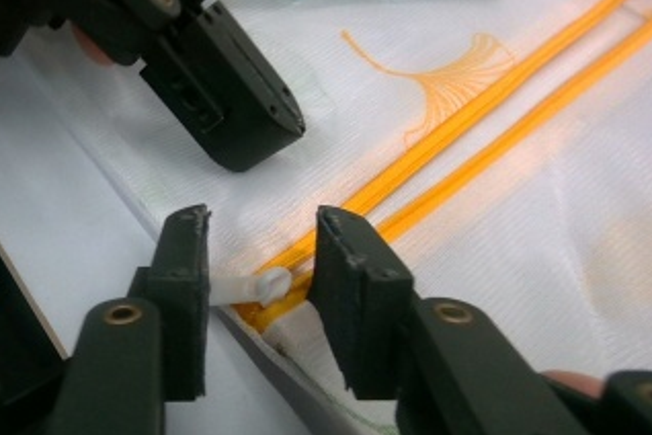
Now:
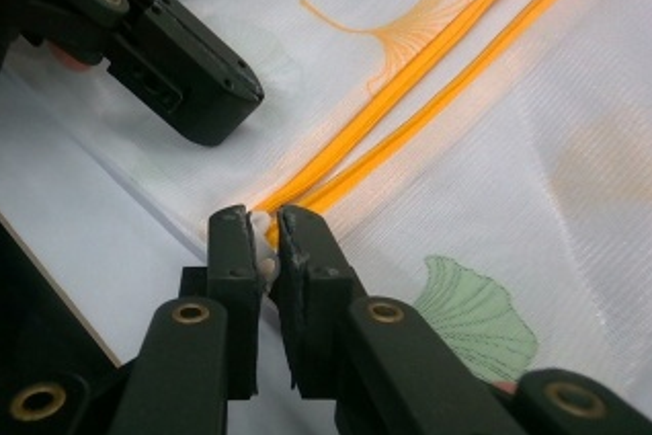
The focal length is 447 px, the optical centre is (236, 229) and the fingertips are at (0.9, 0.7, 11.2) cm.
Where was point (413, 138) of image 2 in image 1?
[444, 202]
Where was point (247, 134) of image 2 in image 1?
[275, 166]
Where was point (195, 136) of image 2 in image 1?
[223, 159]
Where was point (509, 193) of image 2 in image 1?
[540, 278]
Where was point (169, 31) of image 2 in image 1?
[220, 45]
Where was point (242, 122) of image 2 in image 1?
[276, 153]
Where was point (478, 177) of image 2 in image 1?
[509, 255]
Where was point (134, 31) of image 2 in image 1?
[179, 38]
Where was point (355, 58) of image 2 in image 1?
[394, 104]
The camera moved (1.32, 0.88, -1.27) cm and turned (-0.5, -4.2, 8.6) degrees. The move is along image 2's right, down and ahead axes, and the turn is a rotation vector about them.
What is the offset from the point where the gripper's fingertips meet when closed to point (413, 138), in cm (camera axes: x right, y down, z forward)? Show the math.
Match in image 1: (444, 202)
Lens distortion: small
With the camera's turn undone = (444, 202) rotated by (0.5, 4.2, -8.6) degrees = (478, 162)
Shift in x = 478 - 413 = 65 px
Pixels from centre = 478 - 236 = 242 px
Depth = (focal length × move right - pixels from centre × move ahead) / shift = (447 × 1.32 - 242 × (-1.27)) / 65 = (590.04 - (-307.34)) / 65 = 897.38 / 65 = 13.8 cm
Right of the camera = (x - centre x) × depth / focal length = (413 - 236) × 13.8 / 447 = 5.5 cm
Down from the camera = (y - centre y) × depth / focal length = (138 - 229) × 13.8 / 447 = -2.8 cm
From the fingertips = (right, down, depth) - fingertips = (5.5, -2.8, 13.8) - (0.9, 0.7, 11.2) = (4.6, -3.5, 2.6) cm
Is that point where the fingertips would close? no
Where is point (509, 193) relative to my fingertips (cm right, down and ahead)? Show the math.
Match in image 1: (540, 278)
Lens distortion: small
With the camera's turn undone = (540, 278) rotated by (0.5, 4.2, -8.6) degrees = (594, 226)
Shift in x = 594 - 509 = 85 px
Pixels from centre = 594 - 236 = 358 px
Depth = (focal length × move right - pixels from centre × move ahead) / shift = (447 × 1.32 - 358 × (-1.27)) / 85 = (590.04 - (-454.66)) / 85 = 1044.7 / 85 = 12.3 cm
Right of the camera = (x - centre x) × depth / focal length = (509 - 236) × 12.3 / 447 = 7.5 cm
Down from the camera = (y - centre y) × depth / focal length = (193 - 229) × 12.3 / 447 = -1.0 cm
From the fingertips = (right, down, depth) - fingertips = (7.5, -1.0, 12.3) - (0.9, 0.7, 11.2) = (6.6, -1.7, 1.1) cm
Is that point where the fingertips would close? no
